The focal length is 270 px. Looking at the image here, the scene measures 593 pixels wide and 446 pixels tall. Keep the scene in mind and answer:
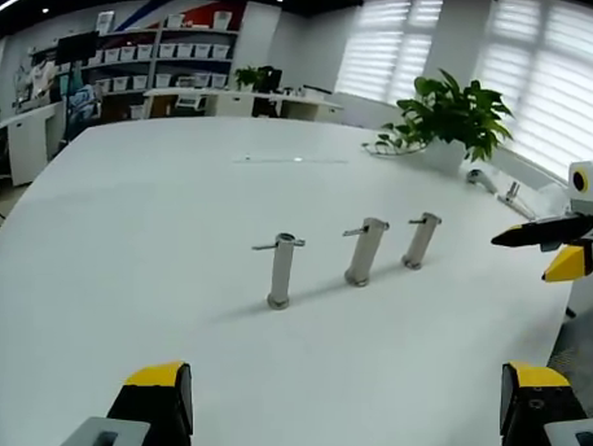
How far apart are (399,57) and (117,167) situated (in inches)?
139.38

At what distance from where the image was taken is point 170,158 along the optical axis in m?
0.505

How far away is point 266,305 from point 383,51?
3.941 metres

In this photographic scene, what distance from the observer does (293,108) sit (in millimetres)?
3692

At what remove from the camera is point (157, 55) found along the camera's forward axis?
369.6 centimetres

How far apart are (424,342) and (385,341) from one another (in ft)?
0.120

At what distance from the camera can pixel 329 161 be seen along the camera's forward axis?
642 mm

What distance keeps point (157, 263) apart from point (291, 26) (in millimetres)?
5947

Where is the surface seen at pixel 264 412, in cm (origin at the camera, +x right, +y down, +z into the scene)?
(-2.4, 11.2, 13.6)

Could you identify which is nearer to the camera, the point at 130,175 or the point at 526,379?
the point at 526,379

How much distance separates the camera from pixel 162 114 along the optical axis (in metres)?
4.167

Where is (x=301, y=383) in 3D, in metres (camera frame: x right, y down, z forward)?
(0.000, 0.104, 0.158)

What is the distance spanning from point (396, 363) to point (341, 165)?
1.692ft

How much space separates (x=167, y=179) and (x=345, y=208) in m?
0.292

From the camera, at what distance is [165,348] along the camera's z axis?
0.538 ft

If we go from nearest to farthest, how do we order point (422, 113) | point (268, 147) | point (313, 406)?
point (313, 406) → point (268, 147) → point (422, 113)

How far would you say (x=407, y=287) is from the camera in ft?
0.862

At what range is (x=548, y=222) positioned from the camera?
0.205 metres

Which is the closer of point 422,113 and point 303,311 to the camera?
point 303,311

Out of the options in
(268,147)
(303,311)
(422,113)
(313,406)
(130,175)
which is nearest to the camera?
(313,406)

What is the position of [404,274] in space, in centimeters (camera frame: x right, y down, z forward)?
(12.0, 5.6, 28.4)

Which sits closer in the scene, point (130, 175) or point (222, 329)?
point (222, 329)

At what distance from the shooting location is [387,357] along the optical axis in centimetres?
18.3
